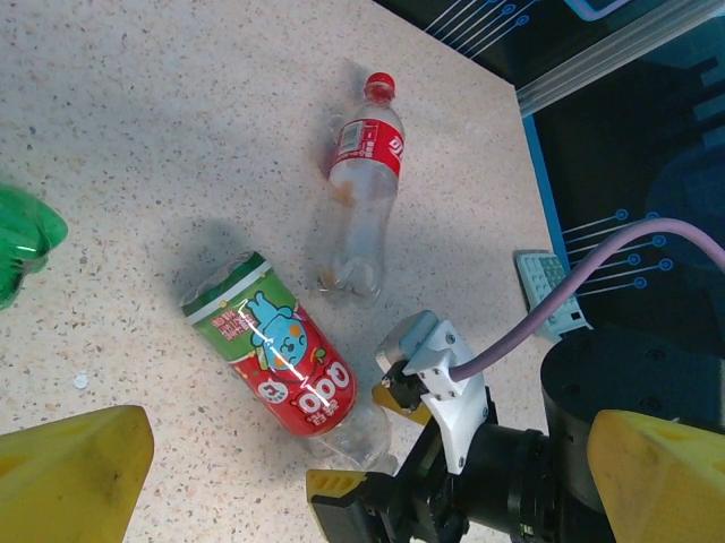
Prompt: What's the approach-axis offset to the bottle located at (x=368, y=153) from the fingertips? Round it. Tell me briefly.
Response: The bottle located at (x=368, y=153): 12 in.

